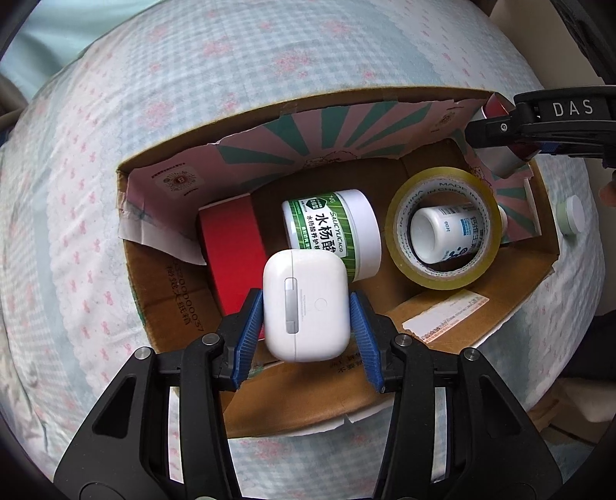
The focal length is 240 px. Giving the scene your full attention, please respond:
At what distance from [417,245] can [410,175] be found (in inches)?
3.03

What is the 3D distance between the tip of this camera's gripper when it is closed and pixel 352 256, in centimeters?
3.8

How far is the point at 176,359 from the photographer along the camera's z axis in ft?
0.222

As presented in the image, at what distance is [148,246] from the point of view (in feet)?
0.389

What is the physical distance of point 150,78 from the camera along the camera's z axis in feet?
0.700

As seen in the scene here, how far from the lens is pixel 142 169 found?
0.375ft

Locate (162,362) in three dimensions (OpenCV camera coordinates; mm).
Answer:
(-53, 46, 65)

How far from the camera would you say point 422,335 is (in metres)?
0.137

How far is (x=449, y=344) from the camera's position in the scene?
0.117m

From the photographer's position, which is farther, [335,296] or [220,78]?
[220,78]

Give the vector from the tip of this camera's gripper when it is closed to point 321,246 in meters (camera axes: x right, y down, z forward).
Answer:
(0.008, -0.028, 0.010)

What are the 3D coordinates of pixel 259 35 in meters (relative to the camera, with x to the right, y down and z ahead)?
(-0.065, -0.268, 0.228)

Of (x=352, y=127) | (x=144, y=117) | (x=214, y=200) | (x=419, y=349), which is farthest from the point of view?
(x=144, y=117)

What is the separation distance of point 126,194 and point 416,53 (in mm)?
382

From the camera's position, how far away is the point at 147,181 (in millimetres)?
123

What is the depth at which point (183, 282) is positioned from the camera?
0.148 m

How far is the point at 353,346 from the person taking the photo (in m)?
0.158

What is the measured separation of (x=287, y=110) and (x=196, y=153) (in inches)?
2.31

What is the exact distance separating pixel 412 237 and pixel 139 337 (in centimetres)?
28.0

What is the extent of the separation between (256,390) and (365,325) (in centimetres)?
10.8

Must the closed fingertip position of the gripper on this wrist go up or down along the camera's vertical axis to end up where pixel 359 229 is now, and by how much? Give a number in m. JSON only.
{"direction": "up", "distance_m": 0.039}

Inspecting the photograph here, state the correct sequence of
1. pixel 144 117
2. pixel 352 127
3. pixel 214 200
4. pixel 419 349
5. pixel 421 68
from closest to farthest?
1. pixel 419 349
2. pixel 352 127
3. pixel 214 200
4. pixel 144 117
5. pixel 421 68

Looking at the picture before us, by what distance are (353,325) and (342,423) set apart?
0.226ft

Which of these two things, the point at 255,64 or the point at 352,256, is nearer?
the point at 352,256

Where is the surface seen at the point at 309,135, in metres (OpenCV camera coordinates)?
(0.001, -0.068, 0.152)

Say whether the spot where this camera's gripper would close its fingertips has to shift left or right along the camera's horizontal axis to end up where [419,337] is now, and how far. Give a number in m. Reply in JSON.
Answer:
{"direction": "right", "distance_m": 0.075}

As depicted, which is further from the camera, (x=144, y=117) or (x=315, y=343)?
(x=144, y=117)
